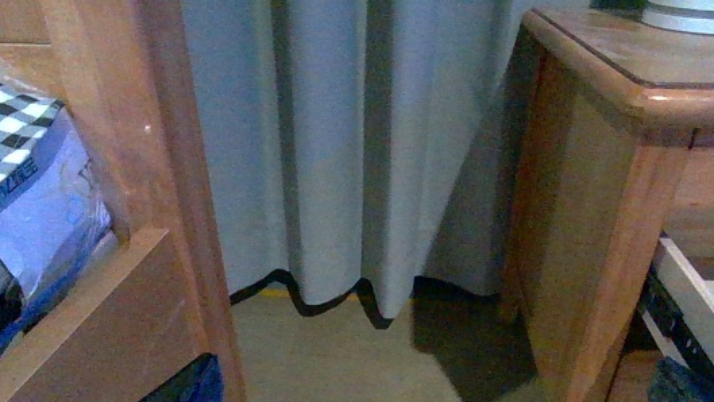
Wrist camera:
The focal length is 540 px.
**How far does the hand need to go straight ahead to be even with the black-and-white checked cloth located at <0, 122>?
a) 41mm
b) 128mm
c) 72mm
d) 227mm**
d

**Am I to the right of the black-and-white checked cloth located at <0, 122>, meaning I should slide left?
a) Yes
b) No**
a

